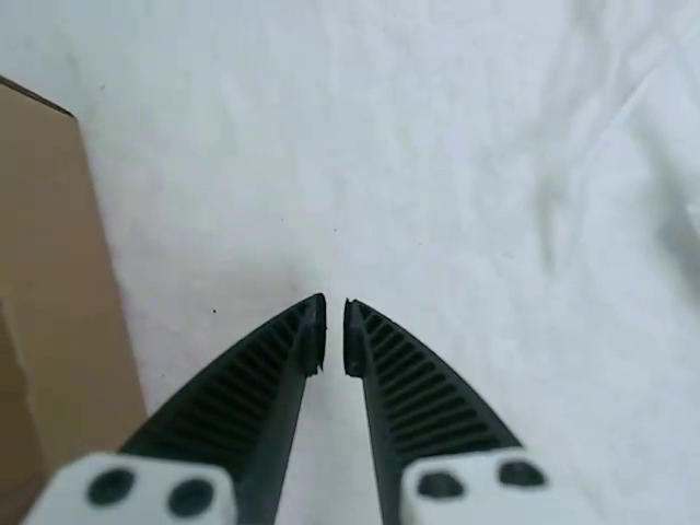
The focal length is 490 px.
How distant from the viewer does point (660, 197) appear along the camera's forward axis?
0.510ft

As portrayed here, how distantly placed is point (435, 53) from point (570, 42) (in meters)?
0.043

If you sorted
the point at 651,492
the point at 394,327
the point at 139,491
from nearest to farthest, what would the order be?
the point at 139,491
the point at 394,327
the point at 651,492

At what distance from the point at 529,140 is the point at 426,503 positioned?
12.2cm

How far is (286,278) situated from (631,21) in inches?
5.41

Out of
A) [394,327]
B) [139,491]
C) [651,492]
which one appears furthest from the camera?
[651,492]

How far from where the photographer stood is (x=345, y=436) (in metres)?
0.157

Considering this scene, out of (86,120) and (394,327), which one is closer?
(394,327)

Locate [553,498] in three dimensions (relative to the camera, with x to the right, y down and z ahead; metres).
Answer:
(0.029, 0.035, 0.073)

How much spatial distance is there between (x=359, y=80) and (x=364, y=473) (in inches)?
4.95

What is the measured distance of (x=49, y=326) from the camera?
119 mm

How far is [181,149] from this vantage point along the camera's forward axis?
0.162 m

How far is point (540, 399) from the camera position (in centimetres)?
15.6

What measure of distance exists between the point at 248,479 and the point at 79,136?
133mm

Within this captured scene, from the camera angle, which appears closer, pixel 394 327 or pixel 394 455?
pixel 394 455

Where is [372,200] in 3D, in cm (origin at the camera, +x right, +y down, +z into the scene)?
(0.4, -2.0, 15.9)

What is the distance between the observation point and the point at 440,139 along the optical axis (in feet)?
0.522

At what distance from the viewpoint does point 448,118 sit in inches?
6.27

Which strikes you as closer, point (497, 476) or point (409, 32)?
point (497, 476)

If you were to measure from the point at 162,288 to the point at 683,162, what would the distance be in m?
0.170

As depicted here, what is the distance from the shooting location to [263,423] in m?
0.090

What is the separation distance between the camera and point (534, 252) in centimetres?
15.7

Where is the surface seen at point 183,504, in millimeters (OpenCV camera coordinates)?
(-25, 34, 70)
